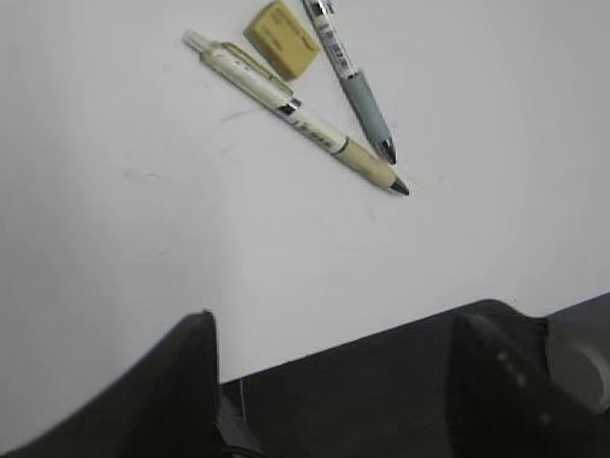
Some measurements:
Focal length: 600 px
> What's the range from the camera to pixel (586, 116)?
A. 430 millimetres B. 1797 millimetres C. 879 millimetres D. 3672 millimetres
A
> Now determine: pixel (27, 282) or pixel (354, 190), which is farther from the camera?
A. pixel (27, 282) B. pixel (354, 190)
B
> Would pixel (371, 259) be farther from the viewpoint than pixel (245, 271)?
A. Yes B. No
A
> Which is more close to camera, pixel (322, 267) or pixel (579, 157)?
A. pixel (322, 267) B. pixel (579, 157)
A
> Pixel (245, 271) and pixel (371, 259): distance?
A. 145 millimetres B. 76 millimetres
B
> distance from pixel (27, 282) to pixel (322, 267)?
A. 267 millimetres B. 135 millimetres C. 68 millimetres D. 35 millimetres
B
